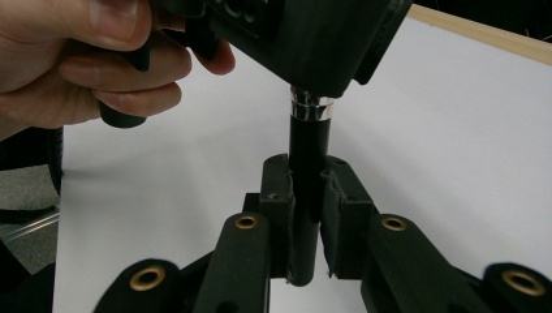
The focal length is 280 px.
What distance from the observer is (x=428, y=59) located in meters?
0.341

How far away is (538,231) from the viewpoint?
18.2 cm

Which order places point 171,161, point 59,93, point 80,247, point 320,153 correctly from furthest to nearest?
point 171,161 > point 80,247 > point 59,93 > point 320,153

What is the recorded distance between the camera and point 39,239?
3.086ft

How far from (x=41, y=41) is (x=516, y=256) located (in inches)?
10.65

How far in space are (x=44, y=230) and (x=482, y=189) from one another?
1.229 m

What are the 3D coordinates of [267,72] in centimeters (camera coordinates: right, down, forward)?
(-1.1, -10.9, 36.9)

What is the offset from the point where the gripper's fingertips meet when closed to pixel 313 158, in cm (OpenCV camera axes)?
(0.2, -0.6, -2.7)

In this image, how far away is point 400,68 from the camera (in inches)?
13.17

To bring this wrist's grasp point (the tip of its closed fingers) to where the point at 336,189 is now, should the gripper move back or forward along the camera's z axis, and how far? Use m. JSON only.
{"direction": "back", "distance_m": 0.033}

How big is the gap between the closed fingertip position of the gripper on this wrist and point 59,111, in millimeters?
127

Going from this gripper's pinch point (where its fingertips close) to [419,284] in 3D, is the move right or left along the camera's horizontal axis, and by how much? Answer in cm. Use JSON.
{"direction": "right", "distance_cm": 1.7}

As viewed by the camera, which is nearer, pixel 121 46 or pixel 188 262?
pixel 121 46

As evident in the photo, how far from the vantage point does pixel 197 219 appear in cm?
22.4

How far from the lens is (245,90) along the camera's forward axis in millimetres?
346

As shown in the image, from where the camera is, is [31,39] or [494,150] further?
[494,150]

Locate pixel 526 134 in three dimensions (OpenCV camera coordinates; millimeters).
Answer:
(213, -18, 239)

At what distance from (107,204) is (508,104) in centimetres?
38.3

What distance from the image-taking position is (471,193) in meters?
0.207

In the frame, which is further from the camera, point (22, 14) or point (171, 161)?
point (171, 161)

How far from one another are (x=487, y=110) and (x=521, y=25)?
1.119 meters

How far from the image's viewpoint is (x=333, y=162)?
0.303 feet

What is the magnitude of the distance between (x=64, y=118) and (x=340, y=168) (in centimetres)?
14.6

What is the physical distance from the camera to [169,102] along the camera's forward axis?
0.154 m

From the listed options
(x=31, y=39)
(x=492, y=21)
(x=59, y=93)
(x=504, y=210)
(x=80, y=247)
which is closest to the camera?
(x=31, y=39)

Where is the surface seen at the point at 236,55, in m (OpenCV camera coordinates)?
(-0.058, -0.148, 0.415)

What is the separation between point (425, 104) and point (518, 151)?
0.087 meters
